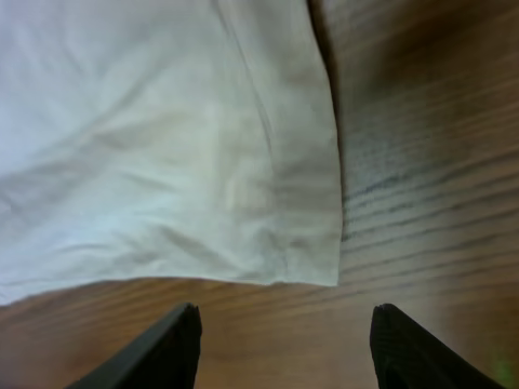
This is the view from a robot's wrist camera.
(1) Say how far the tool tip is from the cloth @ column 140, row 149. A rough figure will do. Spell it out.
Solution: Five inches
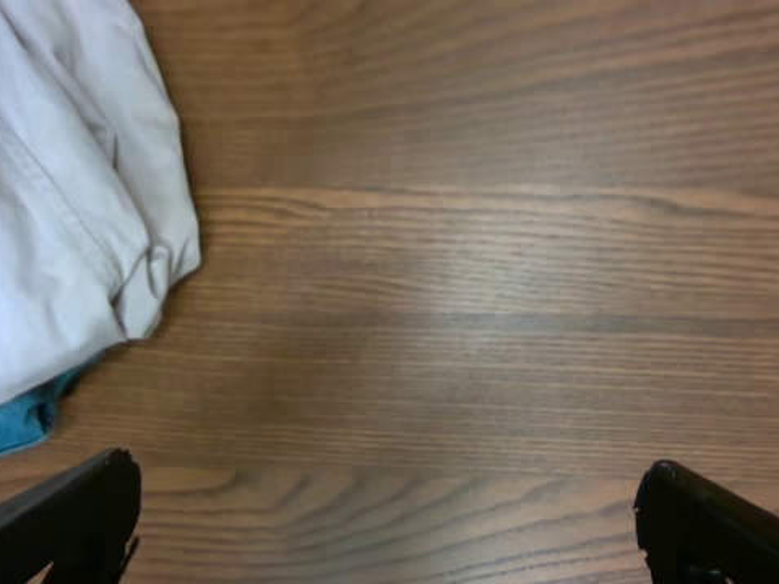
(2) Say how far the tool tip is from the cloth @ column 36, row 245. A rough figure will do. Spell it out.
Solution: Eight inches
